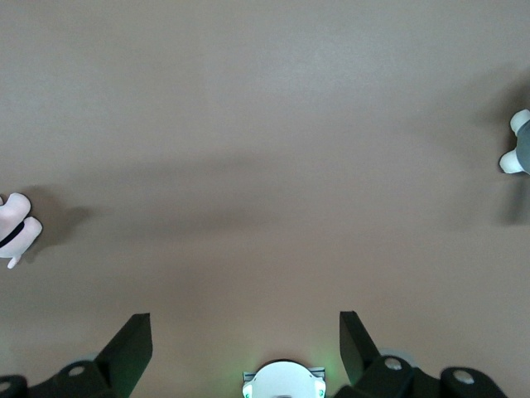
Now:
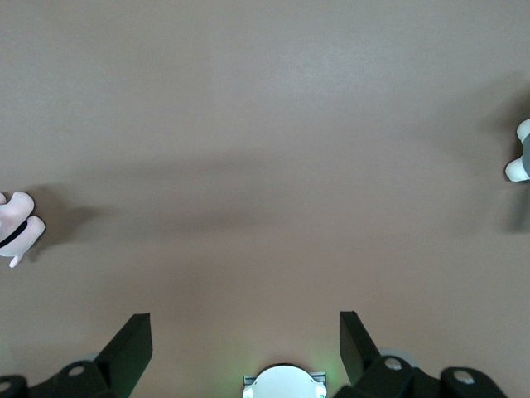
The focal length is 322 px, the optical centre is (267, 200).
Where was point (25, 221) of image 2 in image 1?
[22, 222]
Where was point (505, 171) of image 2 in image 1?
[499, 163]
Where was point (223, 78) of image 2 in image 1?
[215, 76]
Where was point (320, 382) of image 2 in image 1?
[320, 377]
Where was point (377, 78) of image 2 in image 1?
[369, 72]
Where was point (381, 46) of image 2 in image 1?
[372, 40]
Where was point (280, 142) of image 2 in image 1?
[274, 138]
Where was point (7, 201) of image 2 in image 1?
[3, 203]
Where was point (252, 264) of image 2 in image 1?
[249, 261]
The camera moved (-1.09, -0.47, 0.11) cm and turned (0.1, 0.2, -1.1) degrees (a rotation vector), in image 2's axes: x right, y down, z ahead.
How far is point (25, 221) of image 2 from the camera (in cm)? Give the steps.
Same point in image 1: (22, 222)
Lens distortion: small
With the camera's turn undone = (22, 222) rotated by (-0.1, -0.2, 1.1) degrees = (20, 218)
Disparity in x = 20 - 25 = -5 px, too small to triangulate
Depth by eye ≈ 60.2 cm
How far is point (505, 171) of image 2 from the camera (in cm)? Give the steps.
Same point in image 1: (499, 163)
Lens distortion: small
With the camera's turn undone = (499, 163) rotated by (-0.1, -0.2, 1.1) degrees = (498, 168)
Disparity in x = 498 - 505 = -7 px, too small to triangulate
Depth by eye ≈ 58.3 cm
